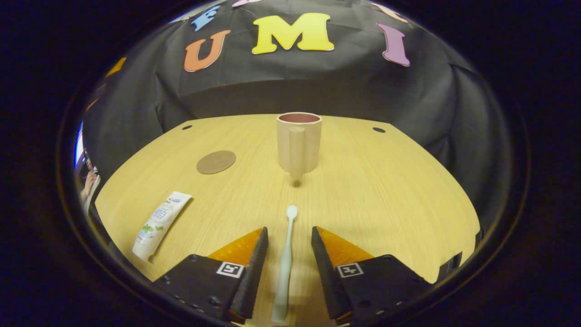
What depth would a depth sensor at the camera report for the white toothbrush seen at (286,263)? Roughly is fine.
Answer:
4 inches
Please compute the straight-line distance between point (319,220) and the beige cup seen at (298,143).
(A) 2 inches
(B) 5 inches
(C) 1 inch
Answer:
(B)
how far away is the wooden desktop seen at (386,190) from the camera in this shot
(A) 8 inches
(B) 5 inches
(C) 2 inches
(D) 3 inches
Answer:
(A)
